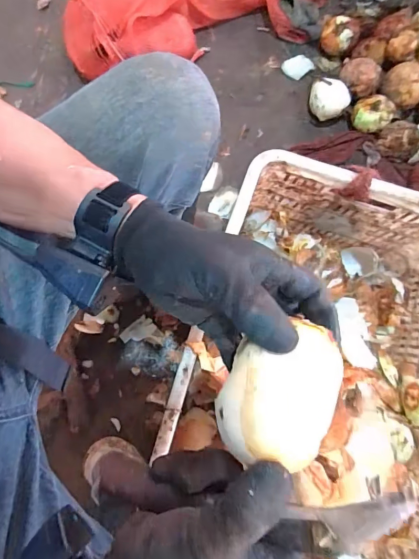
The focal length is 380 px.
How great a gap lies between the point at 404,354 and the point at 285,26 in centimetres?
76.3

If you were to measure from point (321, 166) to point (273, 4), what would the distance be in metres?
0.597

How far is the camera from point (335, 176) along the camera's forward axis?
1.774 ft

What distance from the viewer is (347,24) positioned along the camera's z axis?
32.77 inches

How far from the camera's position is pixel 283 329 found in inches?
9.07

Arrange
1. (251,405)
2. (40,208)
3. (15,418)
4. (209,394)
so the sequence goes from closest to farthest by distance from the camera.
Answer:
(251,405)
(40,208)
(15,418)
(209,394)

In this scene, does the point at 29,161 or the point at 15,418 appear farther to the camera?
the point at 15,418

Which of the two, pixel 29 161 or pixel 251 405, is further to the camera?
pixel 29 161

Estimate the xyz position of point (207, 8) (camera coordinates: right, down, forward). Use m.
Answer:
(-0.009, -0.667, 0.862)

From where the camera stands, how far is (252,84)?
883mm

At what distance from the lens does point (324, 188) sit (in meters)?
0.578

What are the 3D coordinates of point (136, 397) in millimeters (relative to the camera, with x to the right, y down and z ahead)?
(-151, 229, 769)

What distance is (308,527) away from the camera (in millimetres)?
263

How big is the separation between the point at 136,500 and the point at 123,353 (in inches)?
20.13

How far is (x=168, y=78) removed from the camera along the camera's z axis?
31.2 centimetres

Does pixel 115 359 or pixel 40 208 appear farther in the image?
pixel 115 359

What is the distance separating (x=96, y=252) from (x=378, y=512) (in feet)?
0.817

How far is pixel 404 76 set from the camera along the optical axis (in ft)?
2.712

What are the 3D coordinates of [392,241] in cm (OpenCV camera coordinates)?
(31.6, -7.3, 69.9)

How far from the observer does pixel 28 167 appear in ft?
0.881

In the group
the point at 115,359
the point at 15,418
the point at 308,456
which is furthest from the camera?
the point at 115,359

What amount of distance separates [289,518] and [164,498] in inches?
3.27

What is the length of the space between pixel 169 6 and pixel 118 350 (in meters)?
0.748
